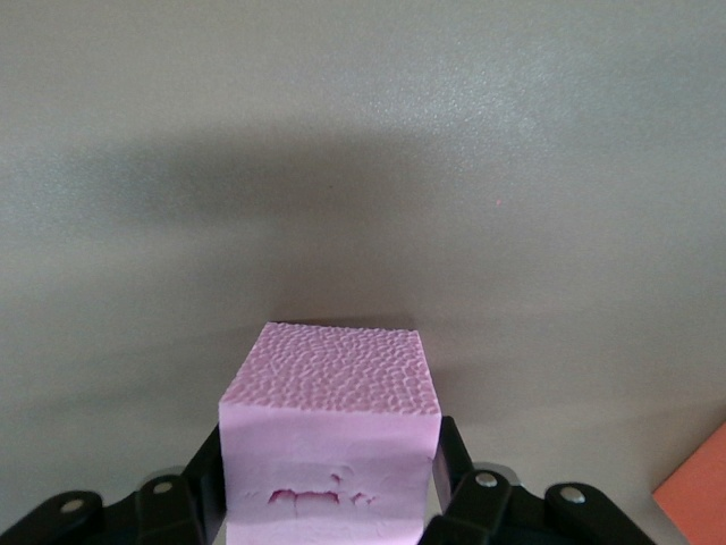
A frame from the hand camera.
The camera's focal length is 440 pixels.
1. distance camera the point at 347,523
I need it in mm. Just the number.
125
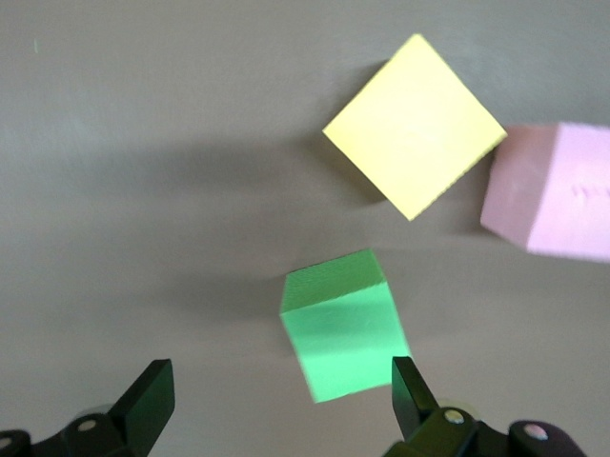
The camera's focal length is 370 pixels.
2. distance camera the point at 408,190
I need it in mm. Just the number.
178
